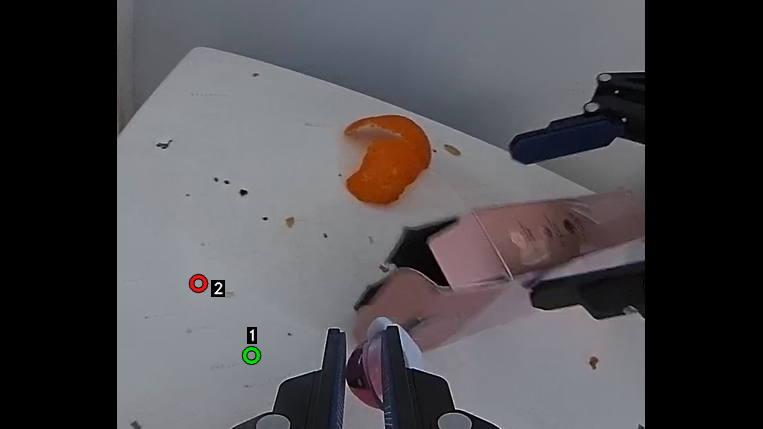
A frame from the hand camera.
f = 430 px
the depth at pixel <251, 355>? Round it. 15 centimeters
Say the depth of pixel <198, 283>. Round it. 16 centimeters
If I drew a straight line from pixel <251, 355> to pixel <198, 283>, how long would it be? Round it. 4 centimeters
